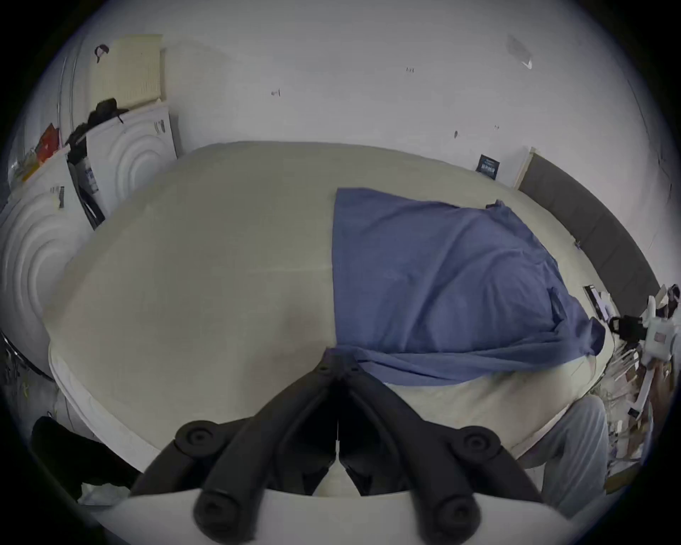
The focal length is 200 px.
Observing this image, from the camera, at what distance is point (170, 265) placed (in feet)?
0.803

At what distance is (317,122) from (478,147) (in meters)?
0.952

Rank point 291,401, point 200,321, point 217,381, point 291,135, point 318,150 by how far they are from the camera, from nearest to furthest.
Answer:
point 291,401 < point 217,381 < point 200,321 < point 318,150 < point 291,135

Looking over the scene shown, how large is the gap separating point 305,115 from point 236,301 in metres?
1.014

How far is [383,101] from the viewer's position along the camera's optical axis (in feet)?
2.445

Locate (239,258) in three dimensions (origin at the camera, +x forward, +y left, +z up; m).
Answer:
(0.268, 0.147, 0.021)

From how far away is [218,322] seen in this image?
20.1 cm

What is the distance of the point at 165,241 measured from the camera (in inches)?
10.96

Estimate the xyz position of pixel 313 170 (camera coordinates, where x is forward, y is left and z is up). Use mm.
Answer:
(532, 80, 300)

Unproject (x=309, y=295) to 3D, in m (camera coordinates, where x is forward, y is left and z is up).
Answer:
(0.241, 0.039, -0.027)

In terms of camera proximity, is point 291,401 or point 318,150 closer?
point 291,401

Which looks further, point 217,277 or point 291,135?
point 291,135

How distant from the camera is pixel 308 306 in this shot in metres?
0.230

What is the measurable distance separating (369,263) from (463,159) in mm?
1174

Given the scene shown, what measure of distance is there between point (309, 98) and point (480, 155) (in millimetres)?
1040

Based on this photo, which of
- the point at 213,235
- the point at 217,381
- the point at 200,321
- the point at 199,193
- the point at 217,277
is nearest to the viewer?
the point at 217,381

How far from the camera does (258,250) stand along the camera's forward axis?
28.3 cm

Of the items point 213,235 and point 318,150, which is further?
point 318,150

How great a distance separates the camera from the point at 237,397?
15.2 centimetres

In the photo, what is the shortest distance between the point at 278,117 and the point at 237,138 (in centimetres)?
26.4

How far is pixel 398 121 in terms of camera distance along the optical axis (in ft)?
2.700

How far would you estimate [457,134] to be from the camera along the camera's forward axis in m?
0.836

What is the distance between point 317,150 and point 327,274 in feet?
2.293
